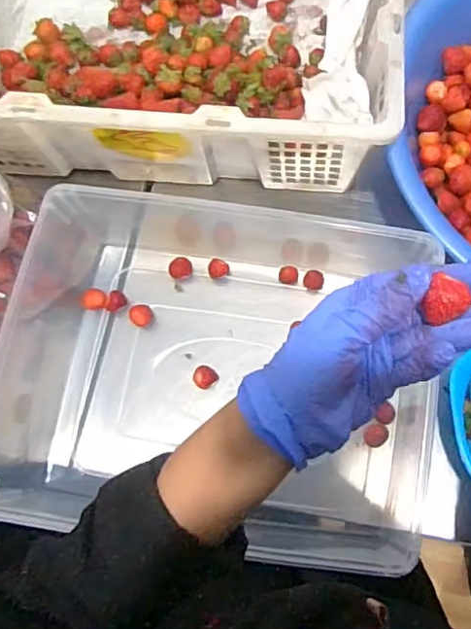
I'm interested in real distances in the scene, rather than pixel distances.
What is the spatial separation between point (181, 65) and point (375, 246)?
27.7 centimetres

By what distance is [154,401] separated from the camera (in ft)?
1.99

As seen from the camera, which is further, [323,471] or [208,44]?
[208,44]

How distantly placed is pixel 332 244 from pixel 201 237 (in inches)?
5.56

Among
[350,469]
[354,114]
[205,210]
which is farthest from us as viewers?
[205,210]

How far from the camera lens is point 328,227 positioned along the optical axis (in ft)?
1.97

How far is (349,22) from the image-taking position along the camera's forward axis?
1.717 feet

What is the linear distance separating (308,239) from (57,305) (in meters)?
0.27

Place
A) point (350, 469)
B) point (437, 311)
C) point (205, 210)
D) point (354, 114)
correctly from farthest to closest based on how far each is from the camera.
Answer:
point (205, 210), point (350, 469), point (354, 114), point (437, 311)

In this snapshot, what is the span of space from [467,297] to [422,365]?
40mm

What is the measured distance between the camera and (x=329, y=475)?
0.57 m

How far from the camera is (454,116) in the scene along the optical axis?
1.895ft

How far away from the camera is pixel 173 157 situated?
1.879ft

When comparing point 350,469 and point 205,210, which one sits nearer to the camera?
point 350,469

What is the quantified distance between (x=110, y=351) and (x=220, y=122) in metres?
0.26

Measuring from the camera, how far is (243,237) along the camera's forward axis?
0.62 metres

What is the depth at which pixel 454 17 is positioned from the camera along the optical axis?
0.59 metres

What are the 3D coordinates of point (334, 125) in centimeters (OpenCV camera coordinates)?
(8.5, -16.1, 48.3)

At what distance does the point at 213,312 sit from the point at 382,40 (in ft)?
1.01

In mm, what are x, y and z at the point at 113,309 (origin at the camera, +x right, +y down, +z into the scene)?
(-121, -6, 610)

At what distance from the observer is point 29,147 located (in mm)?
594

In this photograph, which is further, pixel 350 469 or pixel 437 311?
pixel 350 469

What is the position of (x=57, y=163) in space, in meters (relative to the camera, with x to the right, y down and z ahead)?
(-0.187, -0.162, 0.646)
